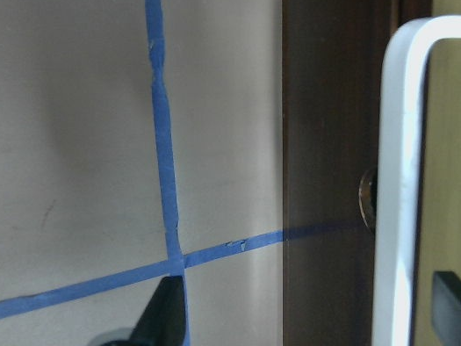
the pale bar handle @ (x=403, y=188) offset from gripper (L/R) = right 0.037 meters
